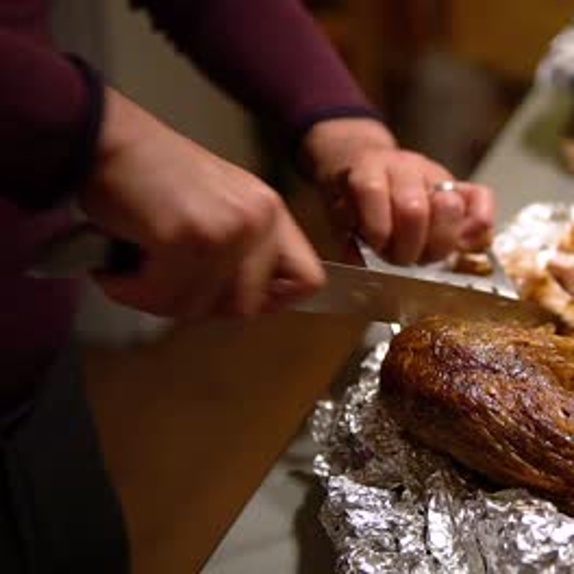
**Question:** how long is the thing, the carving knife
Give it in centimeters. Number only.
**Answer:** 30.0

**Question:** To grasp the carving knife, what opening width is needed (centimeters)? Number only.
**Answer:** 2.9

